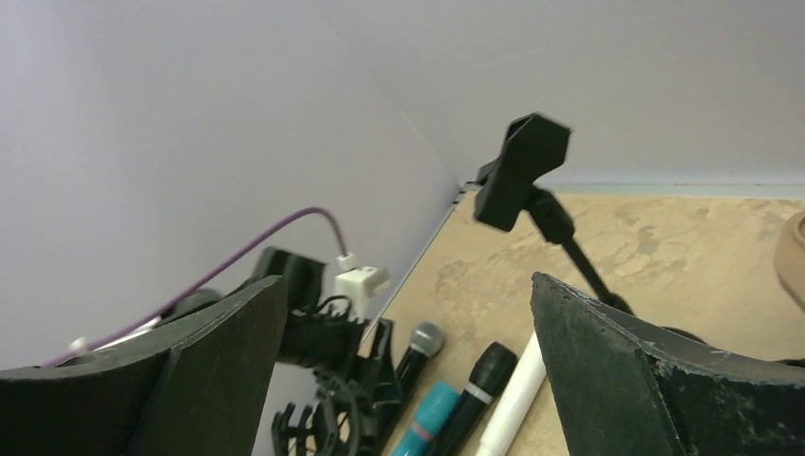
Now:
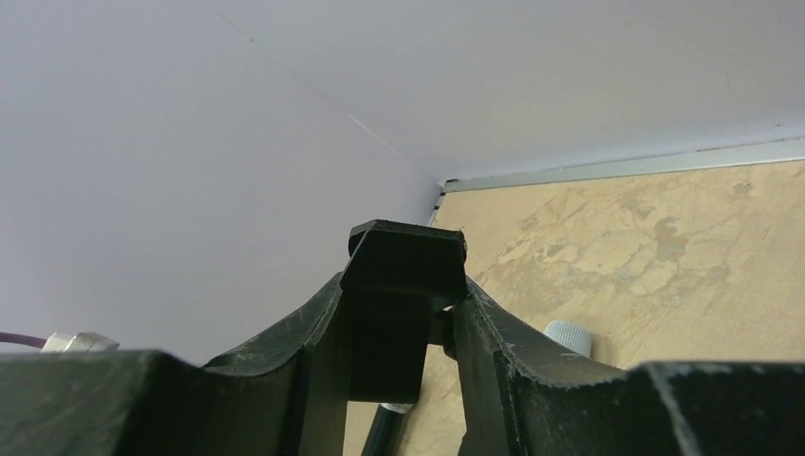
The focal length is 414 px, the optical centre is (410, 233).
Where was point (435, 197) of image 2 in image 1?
[454, 193]
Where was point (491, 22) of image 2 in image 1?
[549, 62]
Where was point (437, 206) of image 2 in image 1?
[456, 201]
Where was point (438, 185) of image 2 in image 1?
[458, 184]
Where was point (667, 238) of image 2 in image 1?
[646, 240]
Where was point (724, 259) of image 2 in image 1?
[683, 256]
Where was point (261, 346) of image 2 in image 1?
on the gripper
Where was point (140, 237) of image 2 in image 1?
[222, 174]
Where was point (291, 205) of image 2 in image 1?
[342, 175]
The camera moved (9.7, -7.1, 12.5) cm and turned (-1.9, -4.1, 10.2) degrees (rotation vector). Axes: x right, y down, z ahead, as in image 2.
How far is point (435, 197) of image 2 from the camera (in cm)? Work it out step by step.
Match in image 1: (454, 193)
Lens distortion: small
Corrected for the turn = (454, 193) rotated by (1.9, 4.1, -10.2) degrees = (475, 169)
Shift in x = 475 - 435 = 40 px
Pixels from centre = 475 - 410 = 65 px
Depth = (focal length × move right - pixels from centre × move ahead) / shift = (414 × 9.7 - 65 × 12.5) / 40 = (4015.8 - 812.5) / 40 = 3203.3 / 40 = 80.1 cm
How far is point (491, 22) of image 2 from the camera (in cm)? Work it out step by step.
Match in image 1: (549, 62)
Lens distortion: small
Corrected for the turn = (549, 62) rotated by (1.9, 4.1, -10.2) degrees = (550, 16)
Shift in x = 550 - 491 = 59 px
Pixels from centre = 550 - 410 = 140 px
Depth = (focal length × move right - pixels from centre × move ahead) / shift = (414 × 9.7 - 140 × 12.5) / 59 = (4015.8 - 1750) / 59 = 2265.8 / 59 = 38.4 cm
